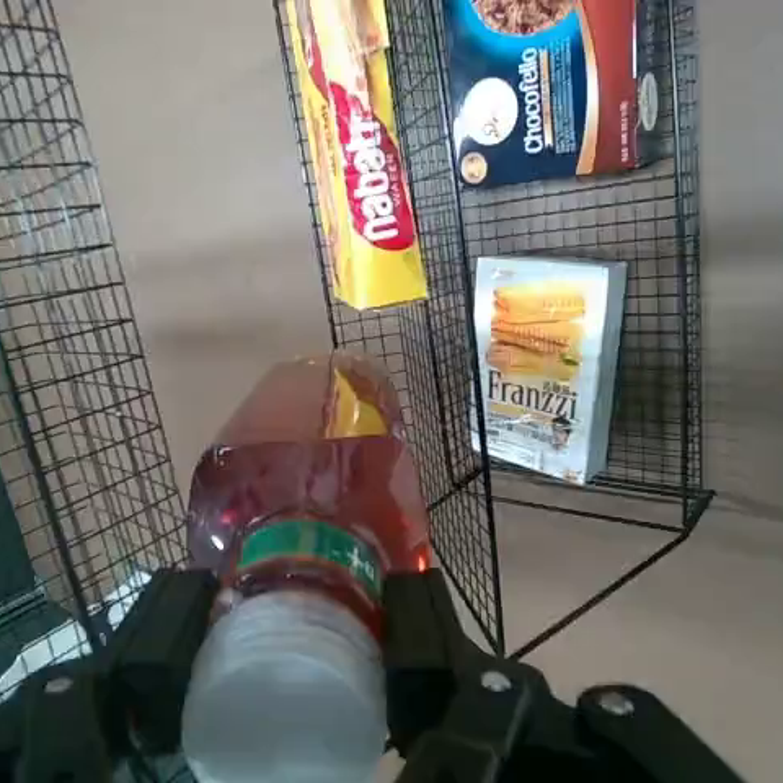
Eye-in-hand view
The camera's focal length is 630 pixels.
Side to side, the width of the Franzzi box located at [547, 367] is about 9.7 cm.
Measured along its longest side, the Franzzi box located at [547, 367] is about 15.9 cm.
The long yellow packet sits 29.6 cm from the camera.
